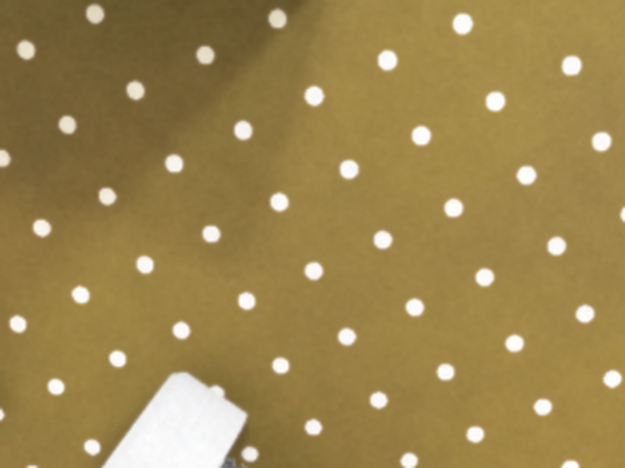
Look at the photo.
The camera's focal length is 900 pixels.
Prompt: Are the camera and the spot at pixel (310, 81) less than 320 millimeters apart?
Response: yes

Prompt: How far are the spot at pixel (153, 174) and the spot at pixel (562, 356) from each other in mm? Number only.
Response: 78

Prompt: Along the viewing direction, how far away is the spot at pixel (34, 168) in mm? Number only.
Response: 159

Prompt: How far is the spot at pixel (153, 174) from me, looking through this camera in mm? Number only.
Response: 157

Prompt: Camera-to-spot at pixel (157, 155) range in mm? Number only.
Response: 156

